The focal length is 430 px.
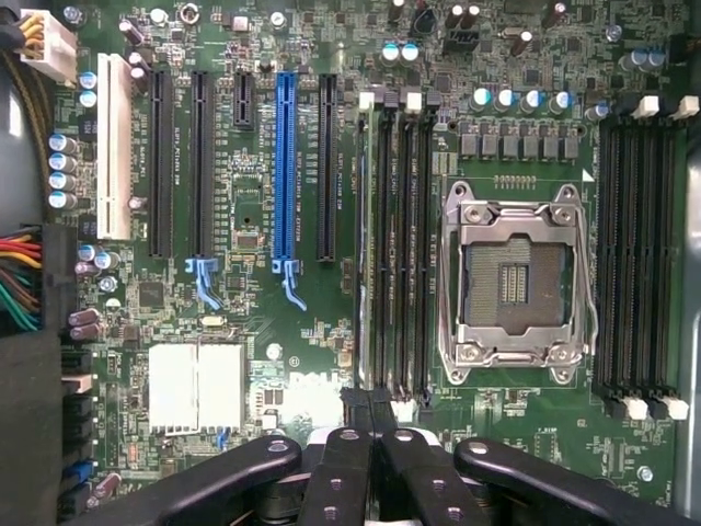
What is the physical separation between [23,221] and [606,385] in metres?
0.30

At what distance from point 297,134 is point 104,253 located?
11.1 centimetres

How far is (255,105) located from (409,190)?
0.288 ft

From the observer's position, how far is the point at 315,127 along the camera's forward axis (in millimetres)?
217

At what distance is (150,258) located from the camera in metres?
0.22

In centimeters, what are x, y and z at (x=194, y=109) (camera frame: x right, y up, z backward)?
(-7.5, 7.7, -20.7)

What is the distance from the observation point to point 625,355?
0.729 feet

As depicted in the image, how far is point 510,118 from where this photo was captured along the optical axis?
220 millimetres

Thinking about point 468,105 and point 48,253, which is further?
point 468,105

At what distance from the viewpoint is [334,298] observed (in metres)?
0.22

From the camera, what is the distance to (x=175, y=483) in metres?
0.08

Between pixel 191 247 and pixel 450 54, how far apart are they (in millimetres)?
163

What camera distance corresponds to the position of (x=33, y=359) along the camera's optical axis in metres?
0.18

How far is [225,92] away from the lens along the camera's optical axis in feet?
0.71

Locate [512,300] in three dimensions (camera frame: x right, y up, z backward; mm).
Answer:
(83, -17, -220)
